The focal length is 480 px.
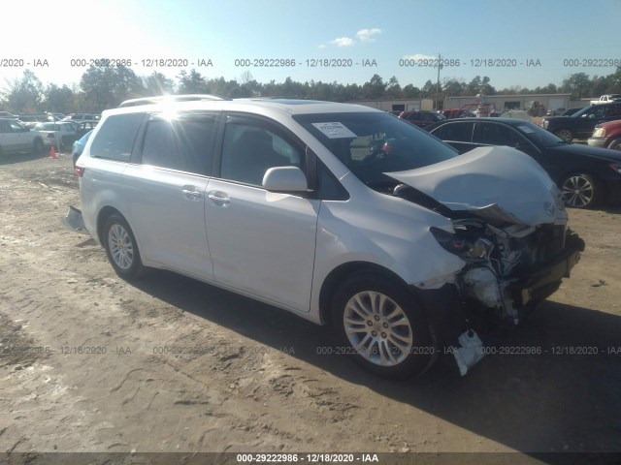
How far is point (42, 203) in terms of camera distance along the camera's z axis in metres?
10.4

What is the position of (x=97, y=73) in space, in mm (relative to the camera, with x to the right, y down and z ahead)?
(-20805, -15592, 46500)

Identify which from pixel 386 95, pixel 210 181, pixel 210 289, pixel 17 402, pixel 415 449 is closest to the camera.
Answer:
pixel 415 449

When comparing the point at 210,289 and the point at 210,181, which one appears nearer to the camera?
the point at 210,181

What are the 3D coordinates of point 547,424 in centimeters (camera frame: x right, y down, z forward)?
(144, 117, 289)

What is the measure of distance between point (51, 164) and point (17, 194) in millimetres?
7667

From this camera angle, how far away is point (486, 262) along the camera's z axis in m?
3.15

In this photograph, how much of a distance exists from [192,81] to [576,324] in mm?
26189

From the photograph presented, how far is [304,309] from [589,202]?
6.78m

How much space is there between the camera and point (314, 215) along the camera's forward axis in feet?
11.4

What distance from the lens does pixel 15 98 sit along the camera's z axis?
6331 cm

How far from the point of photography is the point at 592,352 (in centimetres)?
367

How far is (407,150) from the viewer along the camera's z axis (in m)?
4.16

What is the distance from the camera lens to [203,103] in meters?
4.57

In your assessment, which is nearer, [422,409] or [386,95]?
[422,409]

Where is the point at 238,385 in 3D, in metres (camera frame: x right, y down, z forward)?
(-0.52, 1.11, 3.44)

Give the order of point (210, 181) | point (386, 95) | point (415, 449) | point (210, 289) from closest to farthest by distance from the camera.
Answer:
point (415, 449) → point (210, 181) → point (210, 289) → point (386, 95)

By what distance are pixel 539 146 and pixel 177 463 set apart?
26.6 feet

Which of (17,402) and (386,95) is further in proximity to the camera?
(386,95)

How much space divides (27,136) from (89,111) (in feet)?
113

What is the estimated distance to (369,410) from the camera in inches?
122

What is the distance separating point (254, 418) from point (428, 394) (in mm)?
1180

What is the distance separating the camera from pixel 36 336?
431cm
